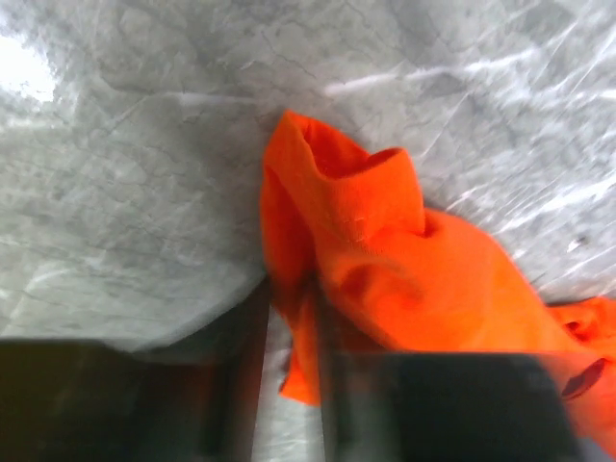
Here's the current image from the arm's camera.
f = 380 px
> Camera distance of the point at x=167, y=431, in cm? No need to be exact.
6cm
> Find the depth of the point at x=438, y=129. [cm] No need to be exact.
14cm
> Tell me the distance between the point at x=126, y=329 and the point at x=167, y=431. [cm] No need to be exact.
10cm
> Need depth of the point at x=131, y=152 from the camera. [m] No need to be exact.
0.11m
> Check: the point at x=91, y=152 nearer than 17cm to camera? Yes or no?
Yes
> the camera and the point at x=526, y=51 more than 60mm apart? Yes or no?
Yes
